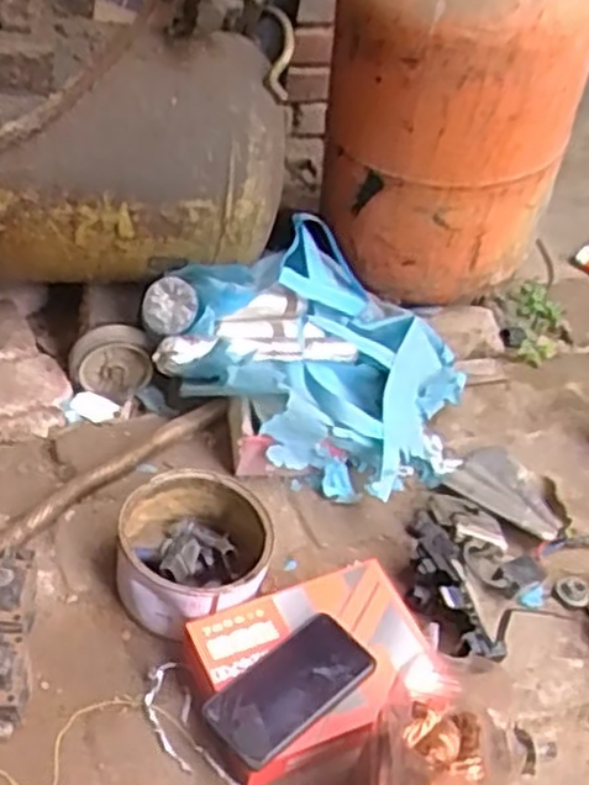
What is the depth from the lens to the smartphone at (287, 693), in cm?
78.4
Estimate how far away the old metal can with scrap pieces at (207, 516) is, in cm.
89.4
